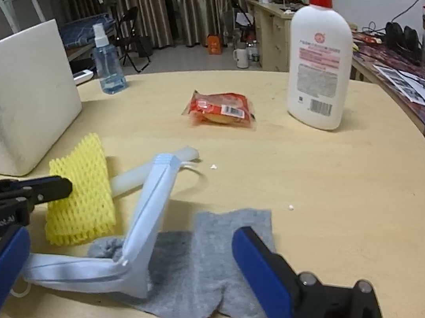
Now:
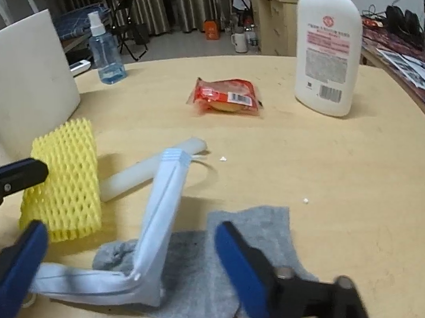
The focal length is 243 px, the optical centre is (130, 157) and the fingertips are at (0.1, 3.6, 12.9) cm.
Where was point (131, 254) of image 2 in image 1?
[121, 247]
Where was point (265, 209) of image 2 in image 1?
[248, 211]
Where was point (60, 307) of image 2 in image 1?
[53, 297]
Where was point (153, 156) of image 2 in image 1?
[148, 162]
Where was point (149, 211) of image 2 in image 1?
[139, 207]
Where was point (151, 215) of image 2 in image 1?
[140, 210]
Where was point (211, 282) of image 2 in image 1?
[194, 276]
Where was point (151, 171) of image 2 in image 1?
[145, 175]
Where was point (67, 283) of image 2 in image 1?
[61, 270]
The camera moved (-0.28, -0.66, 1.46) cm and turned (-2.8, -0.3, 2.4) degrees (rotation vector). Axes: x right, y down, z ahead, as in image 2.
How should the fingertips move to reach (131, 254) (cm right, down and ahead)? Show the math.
In image 1: (121, 247)
Lens distortion: small
Without the rotation = (121, 247) rotated by (2.8, 0.3, -2.4) degrees = (126, 234)
Disparity in y = 234 - 254 = -20 px
Pixels from centre = 234 - 157 = 77 px
Depth = (focal length * move down - pixels from centre * move ahead) / disparity = (243 * (-0.66) - 77 * 1.46) / (-20) = (-160.38 - 112.42) / (-20) = -272.8 / (-20) = 13.6 cm
Right of the camera ≈ 0.0 cm
Down from the camera ≈ 5.7 cm
Offset = (right, down, depth) - fingertips = (0.0, 5.7, 13.6) - (0.1, 3.6, 12.9) = (-0.1, 2.1, 0.7) cm
Between the fingers? no
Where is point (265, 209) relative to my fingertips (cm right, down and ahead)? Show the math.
In image 1: (248, 211)
Lens distortion: too large to triangulate
Depth ≈ 12.9 cm
Right of the camera ≈ 8.2 cm
Down from the camera ≈ 3.1 cm
Offset = (right, down, depth) - fingertips = (8.2, 3.1, 12.9) - (0.1, 3.6, 12.9) = (8.1, -0.5, 0.0) cm
Between the fingers? no
